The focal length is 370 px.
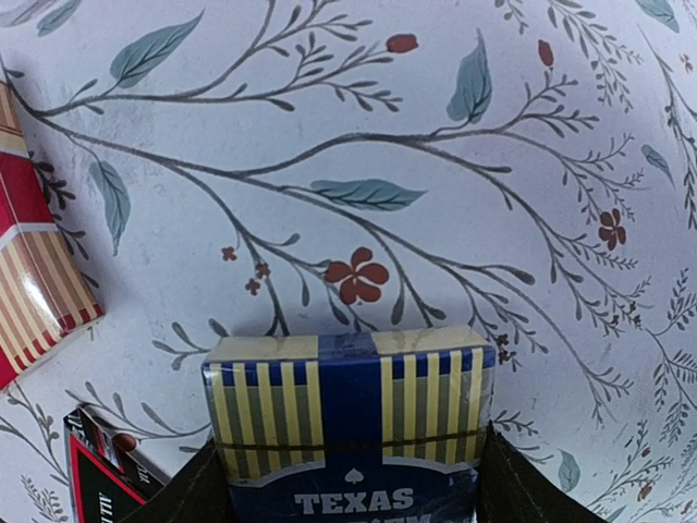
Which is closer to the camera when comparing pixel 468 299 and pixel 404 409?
pixel 404 409

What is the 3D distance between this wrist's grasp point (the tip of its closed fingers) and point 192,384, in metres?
0.049

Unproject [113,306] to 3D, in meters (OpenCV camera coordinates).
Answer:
(-0.067, 0.013, 0.090)

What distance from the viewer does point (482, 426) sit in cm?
7.8

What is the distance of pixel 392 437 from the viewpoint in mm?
76

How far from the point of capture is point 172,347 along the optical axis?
3.64 inches

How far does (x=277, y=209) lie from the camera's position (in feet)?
0.303

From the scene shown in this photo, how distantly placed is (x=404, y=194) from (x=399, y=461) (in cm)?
6.6

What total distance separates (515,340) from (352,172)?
0.068 metres

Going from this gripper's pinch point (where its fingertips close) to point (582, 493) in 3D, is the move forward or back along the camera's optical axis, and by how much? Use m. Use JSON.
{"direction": "forward", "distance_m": 0.020}

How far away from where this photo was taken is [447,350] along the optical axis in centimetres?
7.6

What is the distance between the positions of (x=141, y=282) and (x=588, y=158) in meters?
0.140

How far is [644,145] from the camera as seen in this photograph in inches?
4.04

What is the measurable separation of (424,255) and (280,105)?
5.5cm

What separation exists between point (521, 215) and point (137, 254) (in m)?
0.108

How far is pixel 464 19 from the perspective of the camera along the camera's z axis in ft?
0.303

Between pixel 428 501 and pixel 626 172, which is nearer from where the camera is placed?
pixel 428 501

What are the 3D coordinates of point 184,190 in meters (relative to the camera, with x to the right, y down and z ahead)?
(-0.043, -0.018, 0.089)

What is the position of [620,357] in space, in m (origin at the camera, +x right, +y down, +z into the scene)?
(0.099, 0.036, 0.109)

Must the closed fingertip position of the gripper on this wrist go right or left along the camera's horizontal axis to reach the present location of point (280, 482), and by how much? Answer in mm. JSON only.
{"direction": "left", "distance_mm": 18}

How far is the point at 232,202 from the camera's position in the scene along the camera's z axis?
0.091m

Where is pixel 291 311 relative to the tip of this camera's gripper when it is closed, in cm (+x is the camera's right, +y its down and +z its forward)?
(-1.7, -3.9, 0.2)

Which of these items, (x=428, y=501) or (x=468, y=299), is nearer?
(x=428, y=501)

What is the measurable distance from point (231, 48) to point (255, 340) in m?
0.079

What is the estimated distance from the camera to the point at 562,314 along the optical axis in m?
0.104
